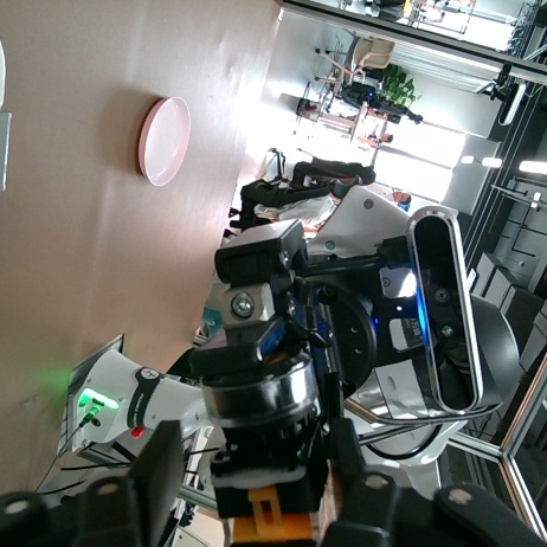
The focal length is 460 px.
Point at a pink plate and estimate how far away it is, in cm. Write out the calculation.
Position in the image: (166, 132)
Endpoints: (153, 184), (174, 97)
Span in pixels = sqrt((174 - 153)**2 + (184 - 97)**2) = 89 px
Actual span ~ 17.7 cm
Depth = focal length * actual span / span in pixels = 460 * 17.7 / 89 = 91.5 cm
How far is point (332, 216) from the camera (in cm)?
32.5
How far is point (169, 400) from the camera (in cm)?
96.0
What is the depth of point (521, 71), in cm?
121.8
